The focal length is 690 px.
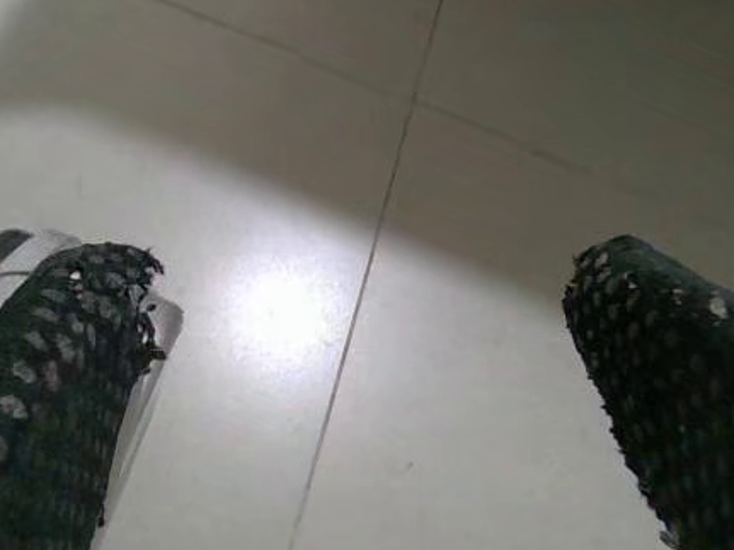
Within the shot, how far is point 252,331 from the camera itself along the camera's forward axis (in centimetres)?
57.9

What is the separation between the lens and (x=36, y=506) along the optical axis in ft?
0.210

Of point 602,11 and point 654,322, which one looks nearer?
point 654,322

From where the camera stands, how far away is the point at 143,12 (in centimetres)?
63.7

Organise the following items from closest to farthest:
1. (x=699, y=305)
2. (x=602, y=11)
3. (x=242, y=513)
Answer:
(x=699, y=305) → (x=242, y=513) → (x=602, y=11)

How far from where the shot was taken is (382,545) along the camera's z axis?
0.562m

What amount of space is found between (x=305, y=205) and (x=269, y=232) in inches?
1.70

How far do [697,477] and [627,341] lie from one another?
0.017 metres

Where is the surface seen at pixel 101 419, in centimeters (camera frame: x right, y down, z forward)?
(-3.0, 1.7, 7.8)

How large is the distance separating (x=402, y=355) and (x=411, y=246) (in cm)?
10.1

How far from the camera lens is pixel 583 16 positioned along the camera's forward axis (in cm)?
81.3

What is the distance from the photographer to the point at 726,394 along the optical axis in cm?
7.4

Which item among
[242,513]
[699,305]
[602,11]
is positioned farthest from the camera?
[602,11]

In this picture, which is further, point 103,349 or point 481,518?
point 481,518

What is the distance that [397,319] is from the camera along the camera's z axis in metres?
0.621

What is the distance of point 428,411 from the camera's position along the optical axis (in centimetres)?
60.4

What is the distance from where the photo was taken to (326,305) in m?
0.604

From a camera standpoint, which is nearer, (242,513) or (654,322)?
(654,322)

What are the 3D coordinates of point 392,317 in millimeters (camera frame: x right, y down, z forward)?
(22, 37, 620)

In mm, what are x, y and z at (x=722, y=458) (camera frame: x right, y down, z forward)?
(35, 18, 73)

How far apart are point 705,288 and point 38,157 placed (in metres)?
0.582

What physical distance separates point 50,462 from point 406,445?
21.35 inches

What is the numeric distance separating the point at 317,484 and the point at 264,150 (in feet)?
0.957
